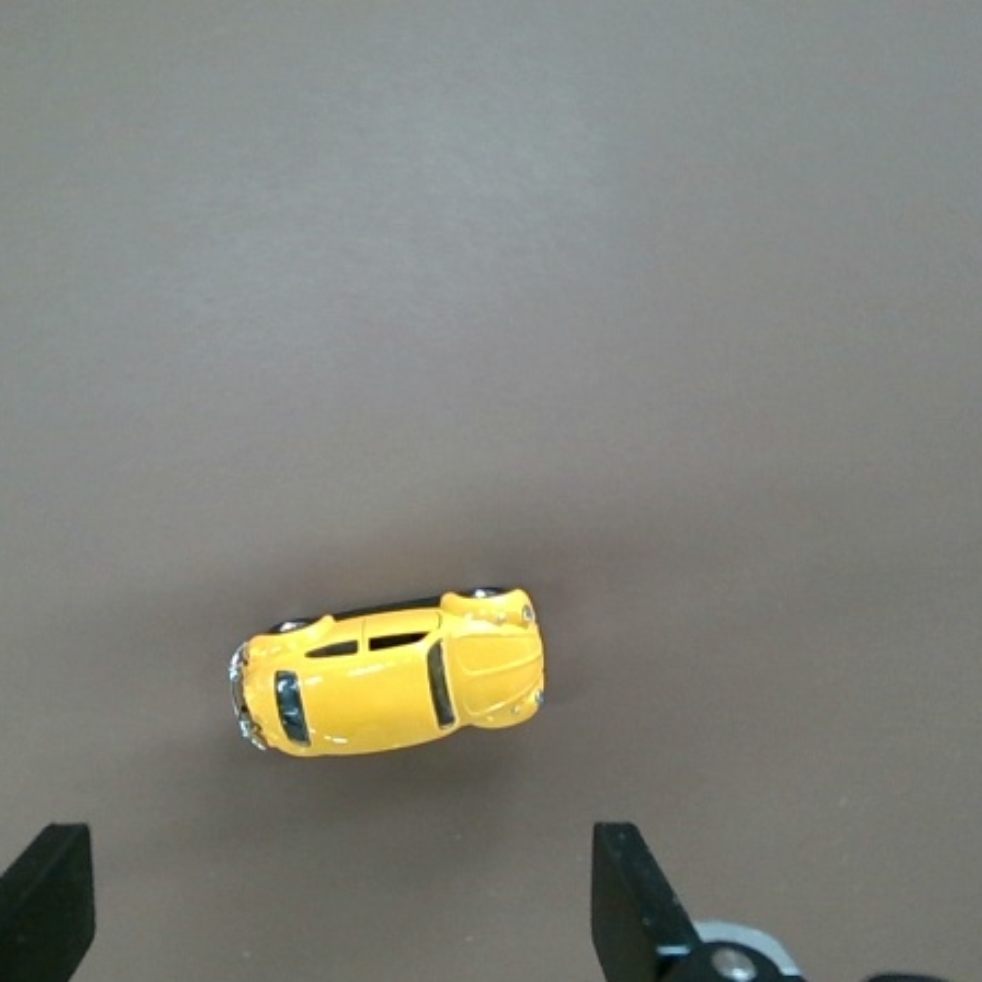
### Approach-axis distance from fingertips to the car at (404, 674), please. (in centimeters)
11.1 centimeters.

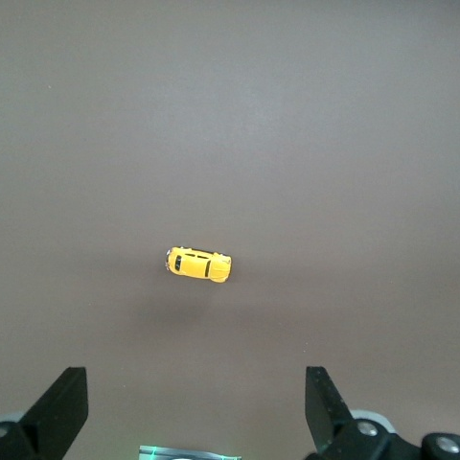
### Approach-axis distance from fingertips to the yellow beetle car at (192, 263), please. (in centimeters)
44.4 centimeters.

